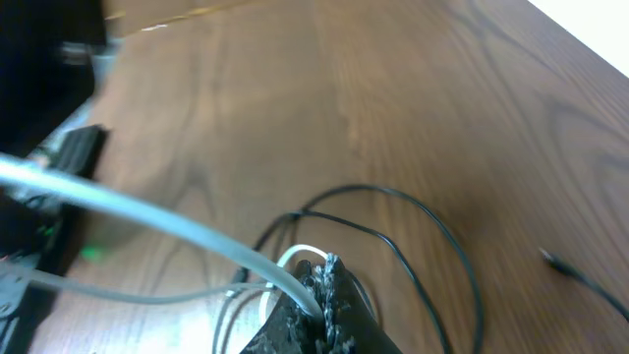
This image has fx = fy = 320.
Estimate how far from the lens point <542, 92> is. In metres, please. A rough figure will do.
0.40 m.

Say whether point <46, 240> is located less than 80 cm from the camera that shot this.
Yes.

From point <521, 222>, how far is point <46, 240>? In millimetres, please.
535 mm.

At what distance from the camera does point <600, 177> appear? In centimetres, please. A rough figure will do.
32 cm.

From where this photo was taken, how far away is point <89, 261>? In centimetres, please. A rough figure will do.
39 cm.

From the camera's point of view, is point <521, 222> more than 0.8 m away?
No.

